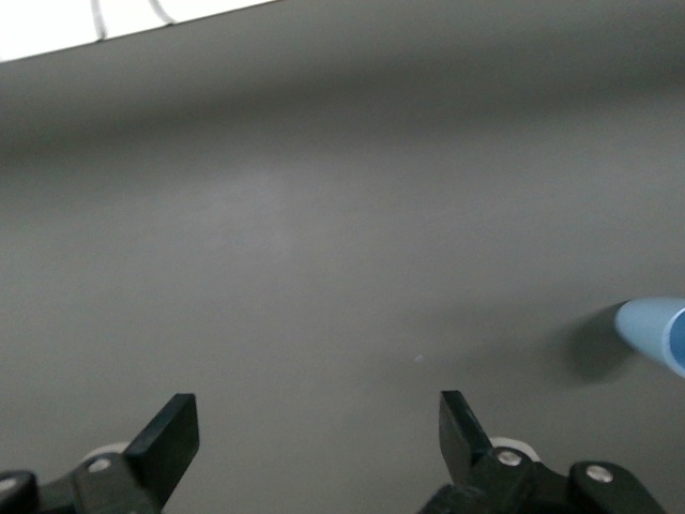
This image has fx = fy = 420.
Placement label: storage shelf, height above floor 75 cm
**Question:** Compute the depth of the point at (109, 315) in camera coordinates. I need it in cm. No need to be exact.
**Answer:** 54 centimetres

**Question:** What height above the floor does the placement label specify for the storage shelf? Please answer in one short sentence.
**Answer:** The label specifies a height of 75 cm above the floor.

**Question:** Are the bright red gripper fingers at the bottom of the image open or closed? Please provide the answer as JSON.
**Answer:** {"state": "open", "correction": "The gripper fingers are black, not bright red."}

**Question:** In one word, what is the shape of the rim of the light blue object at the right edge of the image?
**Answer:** Round

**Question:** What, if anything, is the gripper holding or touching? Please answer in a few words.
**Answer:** Nothing at all.

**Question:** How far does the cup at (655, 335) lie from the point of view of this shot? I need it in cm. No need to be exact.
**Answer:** 44 centimetres

